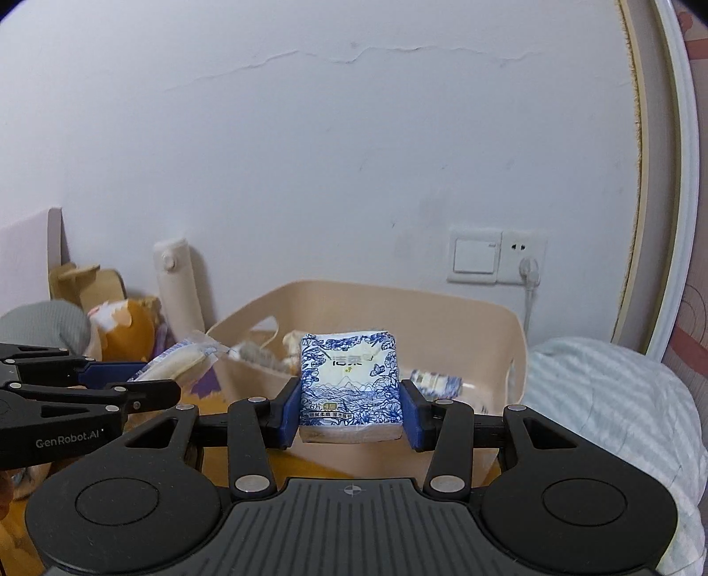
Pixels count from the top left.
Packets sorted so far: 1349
Prompt: Report the depth value at the surface at <219, 140>. Give it in inches. Leave out the unit.
Response: 17.2

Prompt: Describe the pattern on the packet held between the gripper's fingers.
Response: It has an ornate blue and white pattern.

Prompt: Let me know the depth of the surface at <316, 148>. Give it in inches. Leave out the unit.
Response: 17.4

Prompt: Looking at this photo, what's the depth of the surface at <505, 337>? Give it in inches. Leave out the unit.
Response: 13.4

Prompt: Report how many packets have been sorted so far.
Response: 1349 packets

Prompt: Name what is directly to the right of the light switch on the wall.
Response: A power socket with a plug in it

Prompt: What depth does the camera see the squashy tissue pack at <350, 381> at? Give it in inches. Leave out the unit.
Response: 5.5

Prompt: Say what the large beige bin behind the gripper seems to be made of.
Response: It seems to be made of smooth plastic.

